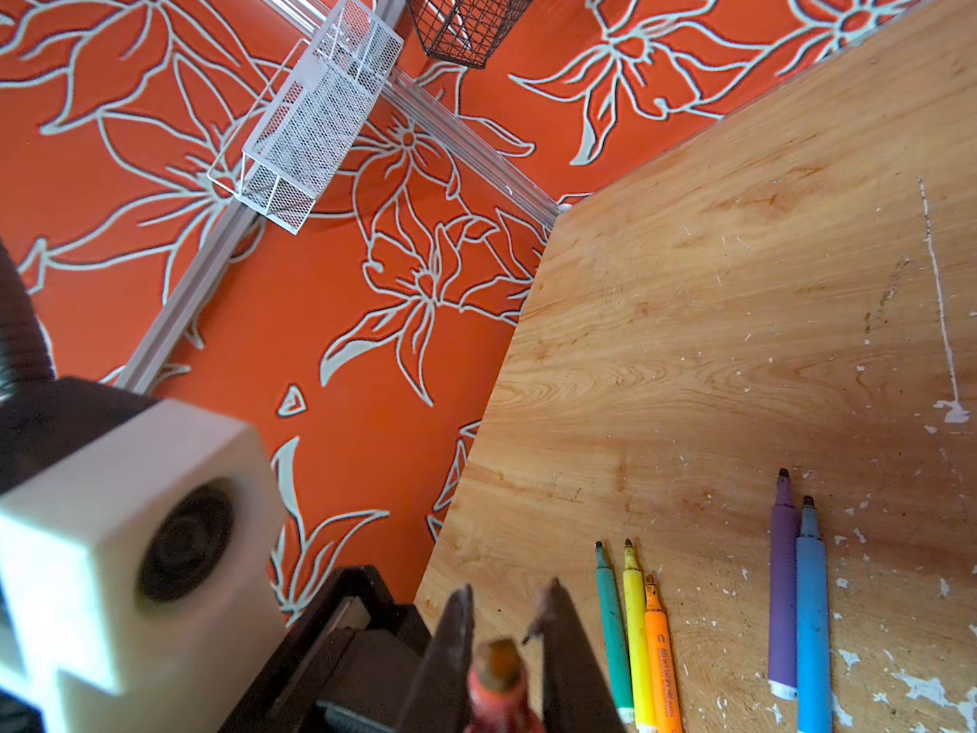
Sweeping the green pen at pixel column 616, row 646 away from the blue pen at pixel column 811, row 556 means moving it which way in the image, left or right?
left
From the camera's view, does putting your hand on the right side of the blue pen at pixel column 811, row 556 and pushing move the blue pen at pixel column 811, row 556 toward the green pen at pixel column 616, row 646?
yes
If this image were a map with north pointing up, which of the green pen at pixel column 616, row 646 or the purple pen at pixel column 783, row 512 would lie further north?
the purple pen
